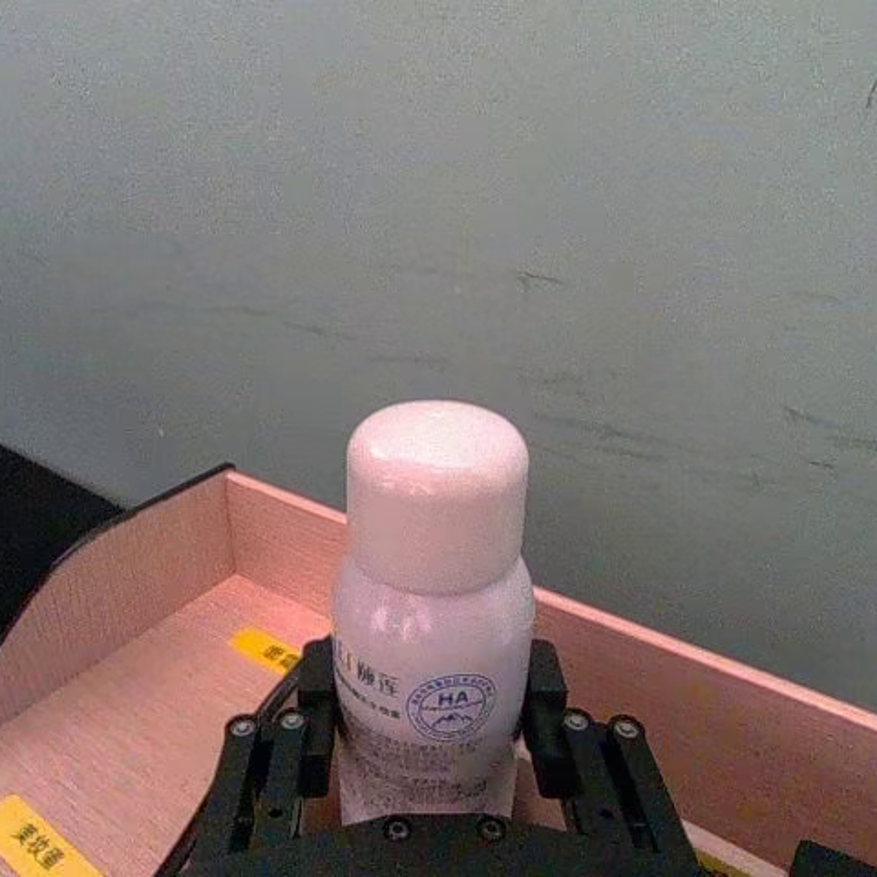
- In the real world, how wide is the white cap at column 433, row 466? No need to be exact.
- 3 centimeters.
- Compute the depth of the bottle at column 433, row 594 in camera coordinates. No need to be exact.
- 12 centimeters.
